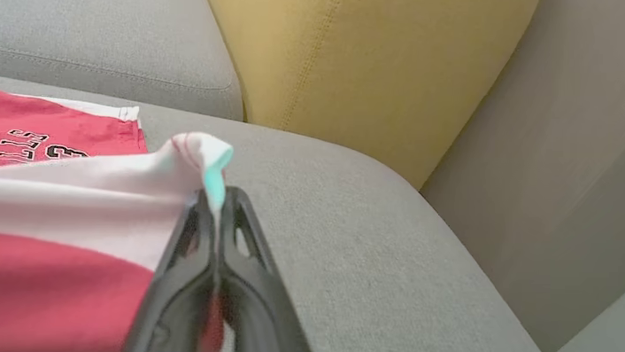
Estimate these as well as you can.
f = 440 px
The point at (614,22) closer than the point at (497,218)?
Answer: Yep.
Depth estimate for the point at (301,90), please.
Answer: 620 mm from the camera.
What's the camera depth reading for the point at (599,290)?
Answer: It's about 748 mm away.
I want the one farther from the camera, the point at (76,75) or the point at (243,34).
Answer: The point at (243,34) is further away.
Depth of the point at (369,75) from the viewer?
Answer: Close to 616 mm.
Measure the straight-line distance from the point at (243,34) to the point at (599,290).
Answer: I get 690 mm.
